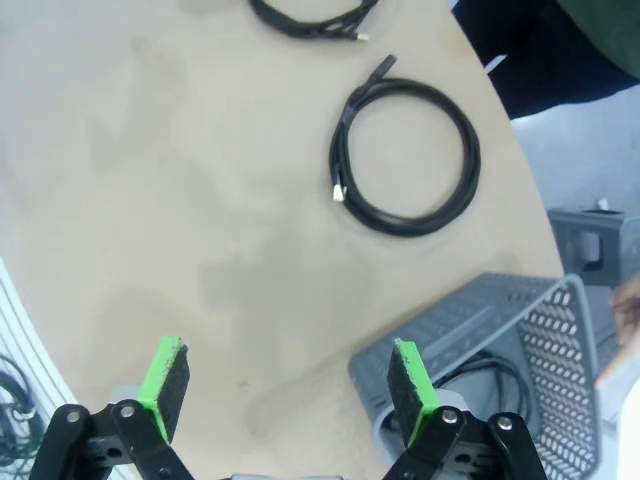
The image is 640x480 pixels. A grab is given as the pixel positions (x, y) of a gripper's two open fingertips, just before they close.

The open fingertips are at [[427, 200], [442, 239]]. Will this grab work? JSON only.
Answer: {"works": true}

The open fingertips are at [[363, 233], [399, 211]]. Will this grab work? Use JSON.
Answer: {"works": false, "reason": "slips"}

